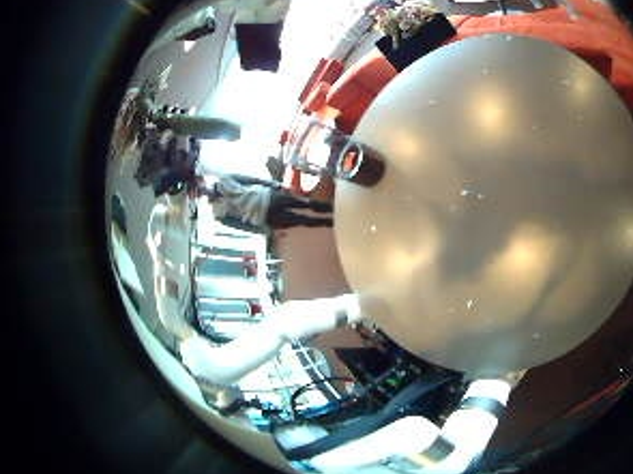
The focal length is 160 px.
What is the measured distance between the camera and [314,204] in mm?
1825

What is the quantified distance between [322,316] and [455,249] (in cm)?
39.2

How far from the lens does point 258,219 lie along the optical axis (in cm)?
156.4

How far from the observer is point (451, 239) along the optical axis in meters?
0.226

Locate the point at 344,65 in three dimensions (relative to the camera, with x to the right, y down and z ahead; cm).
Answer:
(15.0, -443.2, 284.4)

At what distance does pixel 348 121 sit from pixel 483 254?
2029 millimetres

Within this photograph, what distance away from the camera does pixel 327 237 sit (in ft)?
7.970

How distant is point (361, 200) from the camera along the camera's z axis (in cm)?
48.7

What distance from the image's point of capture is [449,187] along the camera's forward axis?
222mm

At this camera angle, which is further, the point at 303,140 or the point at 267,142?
the point at 267,142

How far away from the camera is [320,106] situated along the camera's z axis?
2.070m

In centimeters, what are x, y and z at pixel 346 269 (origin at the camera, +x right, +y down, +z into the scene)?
(9.6, 11.0, 55.8)

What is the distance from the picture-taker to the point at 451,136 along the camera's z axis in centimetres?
20.1

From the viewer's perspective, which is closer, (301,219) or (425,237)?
(425,237)

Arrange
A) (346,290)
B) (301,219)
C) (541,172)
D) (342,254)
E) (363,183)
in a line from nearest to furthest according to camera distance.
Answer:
1. (541,172)
2. (363,183)
3. (342,254)
4. (301,219)
5. (346,290)

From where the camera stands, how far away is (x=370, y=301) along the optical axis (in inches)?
17.65

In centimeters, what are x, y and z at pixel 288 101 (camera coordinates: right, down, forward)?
(-126.6, -382.4, 406.2)

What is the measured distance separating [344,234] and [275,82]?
5.363 m

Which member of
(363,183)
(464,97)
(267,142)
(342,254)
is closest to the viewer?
(464,97)

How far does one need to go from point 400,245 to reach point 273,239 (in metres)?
5.240

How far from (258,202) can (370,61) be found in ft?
4.872

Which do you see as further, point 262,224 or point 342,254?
point 262,224

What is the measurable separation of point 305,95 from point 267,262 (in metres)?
4.857
